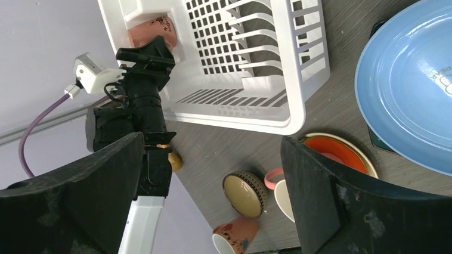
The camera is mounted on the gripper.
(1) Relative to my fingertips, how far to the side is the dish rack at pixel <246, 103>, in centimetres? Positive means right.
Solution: 5.0
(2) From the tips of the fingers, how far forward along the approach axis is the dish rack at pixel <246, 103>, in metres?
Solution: 0.180
